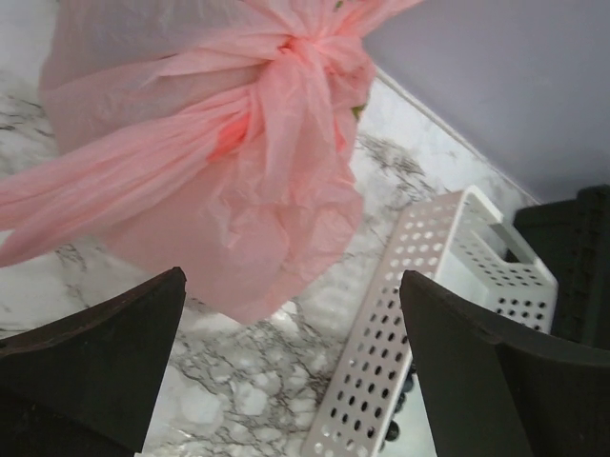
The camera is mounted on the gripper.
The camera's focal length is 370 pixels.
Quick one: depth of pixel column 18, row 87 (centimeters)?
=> 22.8 cm
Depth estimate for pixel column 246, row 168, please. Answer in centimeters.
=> 19.0 cm
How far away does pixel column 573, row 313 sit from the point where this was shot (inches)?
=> 15.4 in
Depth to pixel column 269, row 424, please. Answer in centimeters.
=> 30.7 cm
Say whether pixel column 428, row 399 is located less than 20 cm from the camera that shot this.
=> Yes
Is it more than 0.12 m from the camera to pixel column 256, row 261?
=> Yes
